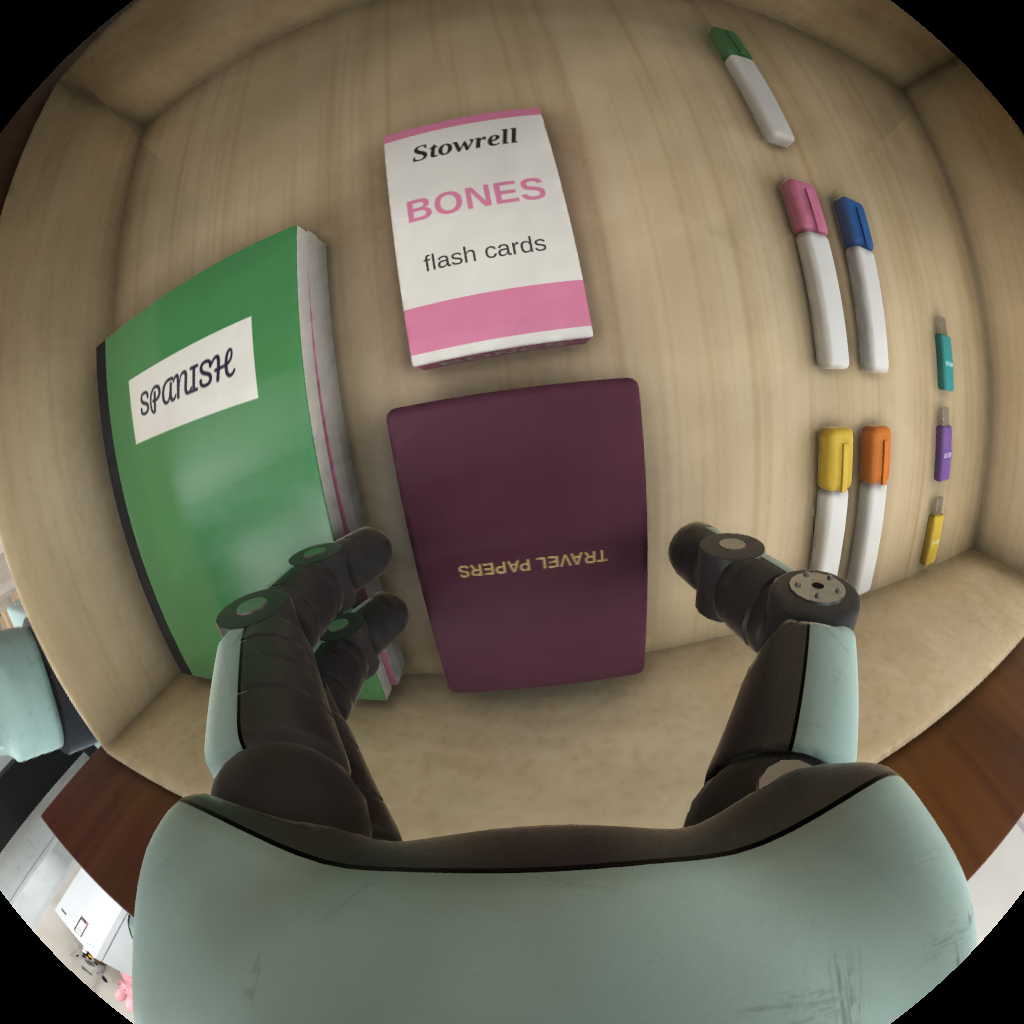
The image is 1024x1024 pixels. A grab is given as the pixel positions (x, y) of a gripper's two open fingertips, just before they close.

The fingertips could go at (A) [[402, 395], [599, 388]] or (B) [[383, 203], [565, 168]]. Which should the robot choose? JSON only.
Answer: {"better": "B", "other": "slips"}

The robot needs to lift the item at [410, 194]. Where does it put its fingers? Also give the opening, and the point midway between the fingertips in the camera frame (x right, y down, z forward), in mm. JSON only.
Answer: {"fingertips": [[388, 252], [578, 218]], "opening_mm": 90, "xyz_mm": [-14, -129, 142]}

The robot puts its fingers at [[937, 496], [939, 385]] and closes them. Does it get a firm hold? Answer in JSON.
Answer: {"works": false, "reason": "blocked"}

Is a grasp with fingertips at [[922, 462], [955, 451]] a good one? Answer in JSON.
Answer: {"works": true}

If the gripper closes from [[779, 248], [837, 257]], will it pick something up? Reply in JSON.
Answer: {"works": true}

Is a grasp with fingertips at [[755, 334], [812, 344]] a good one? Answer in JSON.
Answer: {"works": false, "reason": "misses"}

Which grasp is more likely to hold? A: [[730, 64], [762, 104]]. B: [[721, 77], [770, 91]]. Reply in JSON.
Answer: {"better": "B", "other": "too_narrow"}

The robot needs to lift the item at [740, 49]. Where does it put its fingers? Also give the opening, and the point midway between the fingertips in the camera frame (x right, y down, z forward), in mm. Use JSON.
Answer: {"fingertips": [[698, 65], [783, 94]], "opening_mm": 66, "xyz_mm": [149, -278, 95]}

